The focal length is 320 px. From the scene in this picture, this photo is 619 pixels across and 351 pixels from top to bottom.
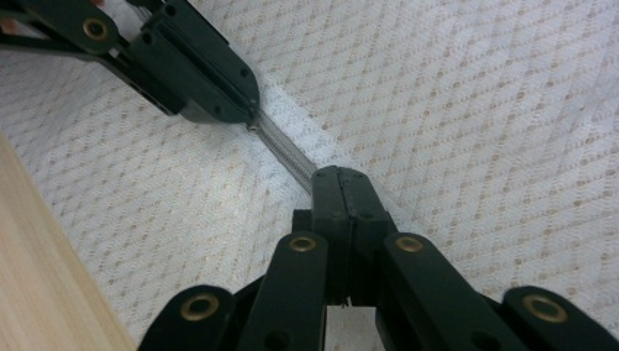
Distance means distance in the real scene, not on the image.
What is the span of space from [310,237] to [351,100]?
0.218 ft

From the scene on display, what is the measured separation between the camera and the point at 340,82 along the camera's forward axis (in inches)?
4.69

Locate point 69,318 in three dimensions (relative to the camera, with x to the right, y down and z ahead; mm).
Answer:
(-90, 54, 119)

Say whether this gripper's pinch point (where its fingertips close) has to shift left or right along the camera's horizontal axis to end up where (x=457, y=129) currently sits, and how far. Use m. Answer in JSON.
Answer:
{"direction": "right", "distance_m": 0.042}

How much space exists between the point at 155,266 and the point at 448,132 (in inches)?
4.55

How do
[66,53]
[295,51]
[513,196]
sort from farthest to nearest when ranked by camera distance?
[295,51]
[513,196]
[66,53]

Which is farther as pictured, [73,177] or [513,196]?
[73,177]

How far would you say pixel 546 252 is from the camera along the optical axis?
96 mm

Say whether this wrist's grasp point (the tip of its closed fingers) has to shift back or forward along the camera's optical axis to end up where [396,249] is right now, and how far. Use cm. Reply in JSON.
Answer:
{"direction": "back", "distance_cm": 5.0}

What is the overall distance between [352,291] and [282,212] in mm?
43

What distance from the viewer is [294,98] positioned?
12.1 cm

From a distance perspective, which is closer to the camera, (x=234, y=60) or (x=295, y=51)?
(x=234, y=60)

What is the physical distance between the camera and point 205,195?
0.391ft

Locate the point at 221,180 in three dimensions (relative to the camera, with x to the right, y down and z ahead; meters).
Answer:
(-0.033, 0.002, 0.119)

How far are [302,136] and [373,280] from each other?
0.203ft

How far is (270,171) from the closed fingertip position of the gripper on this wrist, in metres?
0.024

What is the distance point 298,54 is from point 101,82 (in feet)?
0.286

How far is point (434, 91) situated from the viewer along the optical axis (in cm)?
11.2

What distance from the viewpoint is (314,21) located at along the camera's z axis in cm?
12.6

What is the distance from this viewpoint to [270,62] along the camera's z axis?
0.125 m

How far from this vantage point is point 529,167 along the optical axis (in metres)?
0.101

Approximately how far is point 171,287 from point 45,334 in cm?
5.4

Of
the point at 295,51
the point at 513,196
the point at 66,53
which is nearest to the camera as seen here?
the point at 66,53

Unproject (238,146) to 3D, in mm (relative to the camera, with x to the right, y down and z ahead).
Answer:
(-27, -11, 121)

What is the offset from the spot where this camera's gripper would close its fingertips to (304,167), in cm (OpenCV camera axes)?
(-1.0, -0.9, 0.2)

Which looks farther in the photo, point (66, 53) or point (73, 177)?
point (73, 177)

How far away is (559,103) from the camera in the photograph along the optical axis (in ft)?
0.338
